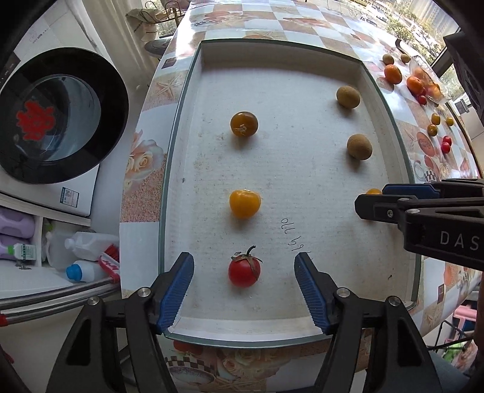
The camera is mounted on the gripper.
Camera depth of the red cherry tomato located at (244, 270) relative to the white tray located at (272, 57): closer.
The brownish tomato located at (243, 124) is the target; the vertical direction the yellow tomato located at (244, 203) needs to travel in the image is up.
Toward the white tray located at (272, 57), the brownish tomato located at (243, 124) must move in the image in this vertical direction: up.
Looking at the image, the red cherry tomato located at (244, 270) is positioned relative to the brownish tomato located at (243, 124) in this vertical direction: down.
